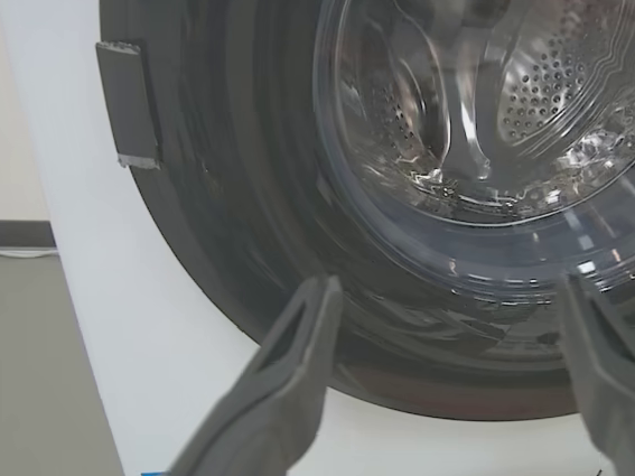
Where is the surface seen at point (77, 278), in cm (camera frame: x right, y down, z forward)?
(-15.0, 2.5, 39.5)

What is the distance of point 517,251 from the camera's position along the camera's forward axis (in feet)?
1.202

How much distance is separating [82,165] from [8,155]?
24.38 inches

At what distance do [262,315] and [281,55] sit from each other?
161 millimetres

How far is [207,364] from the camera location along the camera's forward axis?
1.392 feet

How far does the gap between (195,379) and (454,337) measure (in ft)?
0.631

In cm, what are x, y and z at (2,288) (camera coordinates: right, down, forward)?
(-43.2, 6.9, 88.4)

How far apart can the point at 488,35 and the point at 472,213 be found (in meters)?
0.121

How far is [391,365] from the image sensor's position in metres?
0.381

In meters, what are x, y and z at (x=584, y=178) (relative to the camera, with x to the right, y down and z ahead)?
(0.187, -0.042, 0.353)

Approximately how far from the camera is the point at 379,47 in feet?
1.021

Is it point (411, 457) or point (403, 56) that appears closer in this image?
point (403, 56)

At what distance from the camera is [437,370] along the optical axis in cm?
38.1

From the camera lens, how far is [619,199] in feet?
1.151

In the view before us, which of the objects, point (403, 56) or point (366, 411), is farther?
point (366, 411)

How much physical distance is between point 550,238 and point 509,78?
118 millimetres

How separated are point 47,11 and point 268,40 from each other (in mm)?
110

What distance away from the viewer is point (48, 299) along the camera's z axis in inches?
33.75

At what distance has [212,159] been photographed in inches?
12.33

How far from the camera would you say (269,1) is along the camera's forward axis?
0.276 m
